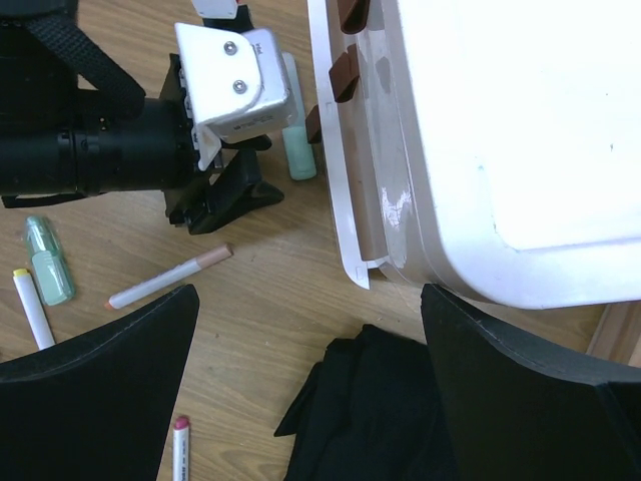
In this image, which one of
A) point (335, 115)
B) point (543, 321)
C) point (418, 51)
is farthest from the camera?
point (543, 321)

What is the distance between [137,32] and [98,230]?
0.197 metres

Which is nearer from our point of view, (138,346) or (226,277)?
(138,346)

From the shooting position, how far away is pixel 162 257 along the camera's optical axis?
0.363m

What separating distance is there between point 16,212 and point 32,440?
39.3 centimetres

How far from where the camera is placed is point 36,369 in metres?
0.076

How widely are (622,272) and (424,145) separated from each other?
6.7cm

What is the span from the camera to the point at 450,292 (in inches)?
5.16

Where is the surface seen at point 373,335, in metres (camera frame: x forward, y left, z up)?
(0.303, -0.038, -0.071)

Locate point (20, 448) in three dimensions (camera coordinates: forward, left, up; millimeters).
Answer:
(64, 50, -34)

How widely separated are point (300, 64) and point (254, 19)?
6.5 centimetres

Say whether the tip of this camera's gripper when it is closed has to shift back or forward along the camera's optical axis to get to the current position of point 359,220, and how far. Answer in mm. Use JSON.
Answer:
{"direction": "forward", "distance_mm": 130}

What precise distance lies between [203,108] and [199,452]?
310mm

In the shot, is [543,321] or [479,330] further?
[543,321]

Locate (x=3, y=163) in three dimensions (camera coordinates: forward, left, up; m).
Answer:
(0.187, 0.154, 0.038)

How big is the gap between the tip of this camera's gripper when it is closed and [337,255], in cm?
21.2

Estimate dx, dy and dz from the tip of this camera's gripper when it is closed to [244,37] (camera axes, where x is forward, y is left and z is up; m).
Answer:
(0.026, 0.029, 0.111)

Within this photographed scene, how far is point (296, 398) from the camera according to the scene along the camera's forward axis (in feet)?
1.084

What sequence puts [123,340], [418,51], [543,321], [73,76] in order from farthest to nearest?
[543,321] > [73,76] > [418,51] > [123,340]

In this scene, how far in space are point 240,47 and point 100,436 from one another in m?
0.157

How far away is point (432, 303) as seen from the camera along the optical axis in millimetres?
135

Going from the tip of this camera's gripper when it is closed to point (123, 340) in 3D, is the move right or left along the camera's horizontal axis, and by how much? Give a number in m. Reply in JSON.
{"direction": "left", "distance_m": 0.043}

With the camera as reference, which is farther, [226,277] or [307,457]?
[226,277]

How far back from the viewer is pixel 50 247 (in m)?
0.357

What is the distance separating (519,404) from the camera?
75 millimetres

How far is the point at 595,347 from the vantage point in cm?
33.9

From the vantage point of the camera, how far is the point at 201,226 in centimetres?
27.9
